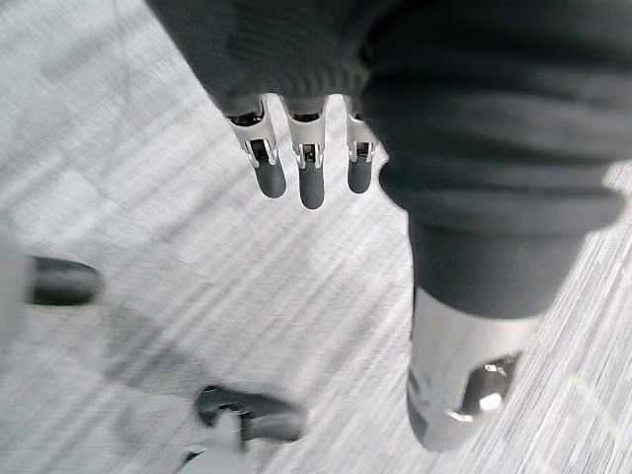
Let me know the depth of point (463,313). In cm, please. 6.0
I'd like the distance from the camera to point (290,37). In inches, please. 2.3
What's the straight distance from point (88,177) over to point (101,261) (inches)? 5.3
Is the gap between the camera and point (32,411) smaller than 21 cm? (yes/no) no
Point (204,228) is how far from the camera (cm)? 51.8
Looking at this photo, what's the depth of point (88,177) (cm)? 47.0
